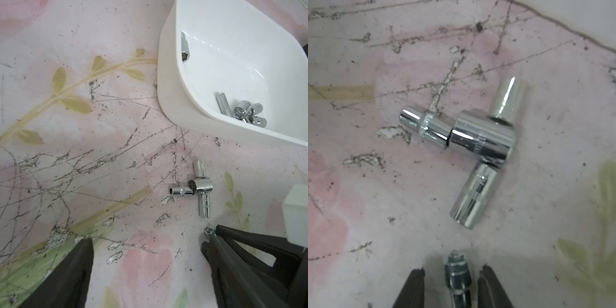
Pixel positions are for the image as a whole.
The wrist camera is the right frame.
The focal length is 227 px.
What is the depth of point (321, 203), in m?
0.112
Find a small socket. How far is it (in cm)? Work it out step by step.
Location: (456, 279)
Endpoints: (446, 285), (471, 279)
Size in pixels = sqrt((471 - 446)^2 + (285 - 279)^2) = 26 px
Actual size ≈ 1.1 cm
Distance = focal length * actual size / size in pixels = 227 * 1.1 / 26 = 9.6 cm
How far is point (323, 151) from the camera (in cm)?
11.6
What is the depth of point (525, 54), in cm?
11.4
